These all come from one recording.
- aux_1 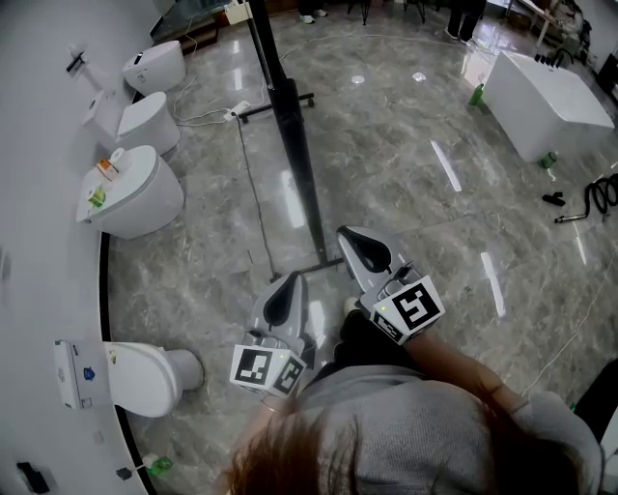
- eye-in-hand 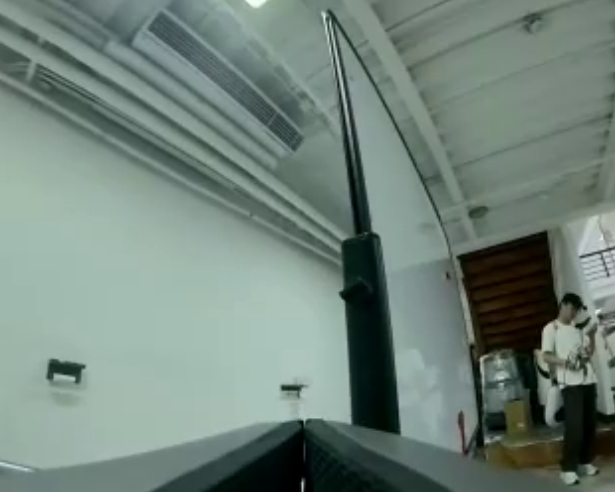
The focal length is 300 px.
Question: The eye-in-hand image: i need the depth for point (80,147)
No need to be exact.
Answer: Approximately 1.6 m.

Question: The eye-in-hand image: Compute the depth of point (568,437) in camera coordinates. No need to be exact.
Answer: Approximately 1.7 m.

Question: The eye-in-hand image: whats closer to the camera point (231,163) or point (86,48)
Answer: Point (86,48).

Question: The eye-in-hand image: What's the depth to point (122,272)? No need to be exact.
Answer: Approximately 1.5 m.

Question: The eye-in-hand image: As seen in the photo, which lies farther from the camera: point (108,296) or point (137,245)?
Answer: Point (137,245).

